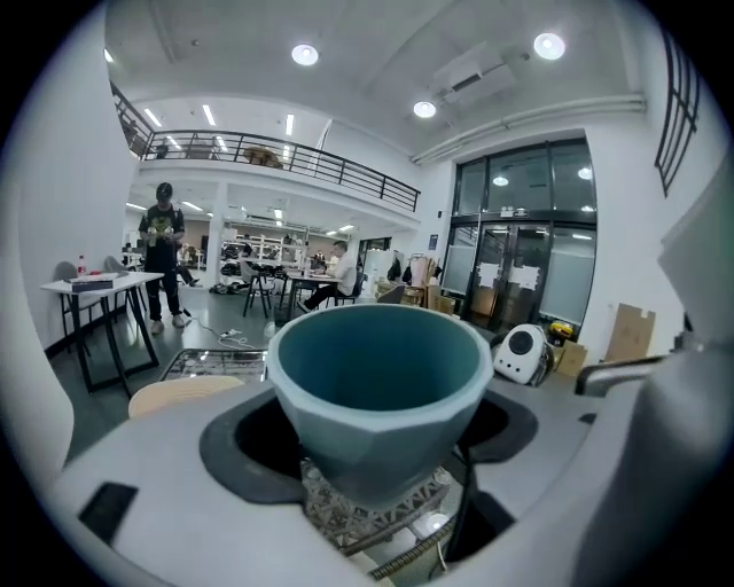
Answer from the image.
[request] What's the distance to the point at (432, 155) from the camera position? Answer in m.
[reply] around 4.405 metres
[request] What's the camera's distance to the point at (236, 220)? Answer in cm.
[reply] around 312.7 centimetres
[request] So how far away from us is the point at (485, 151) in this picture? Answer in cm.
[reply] around 331.9 centimetres
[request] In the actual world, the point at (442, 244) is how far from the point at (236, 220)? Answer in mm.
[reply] around 5142 millimetres
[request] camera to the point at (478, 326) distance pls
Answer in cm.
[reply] around 374.3 centimetres
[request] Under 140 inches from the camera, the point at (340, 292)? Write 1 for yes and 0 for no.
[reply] 1
